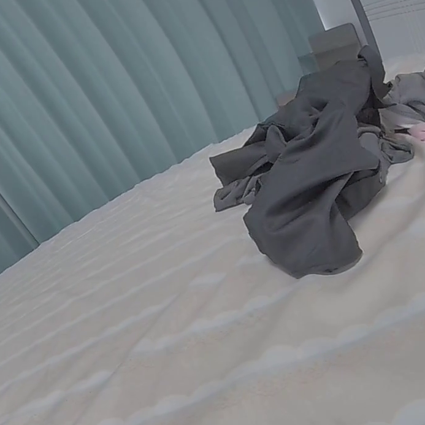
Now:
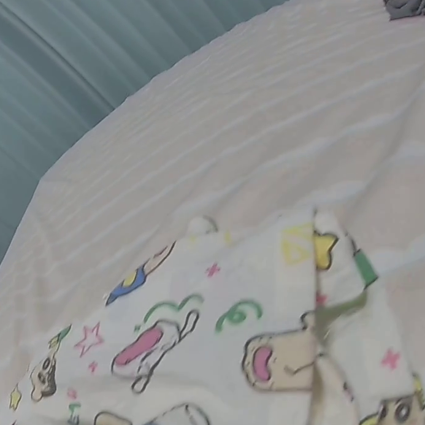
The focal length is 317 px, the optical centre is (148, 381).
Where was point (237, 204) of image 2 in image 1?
out of view
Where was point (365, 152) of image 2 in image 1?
[64, 421]
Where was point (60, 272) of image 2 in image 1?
out of view
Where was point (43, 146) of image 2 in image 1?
out of view
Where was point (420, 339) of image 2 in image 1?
out of view
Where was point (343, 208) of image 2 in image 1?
out of view
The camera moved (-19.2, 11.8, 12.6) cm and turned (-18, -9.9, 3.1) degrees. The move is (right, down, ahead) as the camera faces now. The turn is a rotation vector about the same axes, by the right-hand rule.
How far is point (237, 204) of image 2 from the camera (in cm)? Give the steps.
Same point in image 1: out of view, so can't triangulate
Depth by eye ≈ 24.6 cm
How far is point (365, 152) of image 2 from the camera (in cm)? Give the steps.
Same point in image 1: (64, 421)
Lens distortion: too large to triangulate
Depth by eye ≈ 17.8 cm
